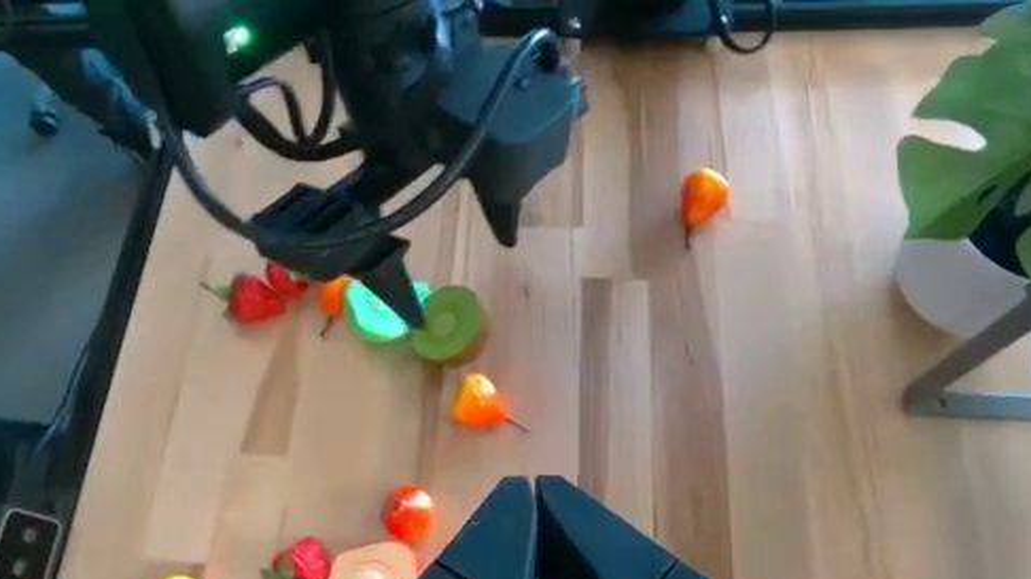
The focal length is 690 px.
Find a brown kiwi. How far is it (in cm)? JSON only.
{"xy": [450, 340], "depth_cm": 41.5}
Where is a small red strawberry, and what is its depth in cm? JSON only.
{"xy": [253, 300], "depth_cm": 44.8}
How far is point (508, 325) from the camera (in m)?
0.449
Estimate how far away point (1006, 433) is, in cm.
39.5
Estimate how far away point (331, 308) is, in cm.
45.5
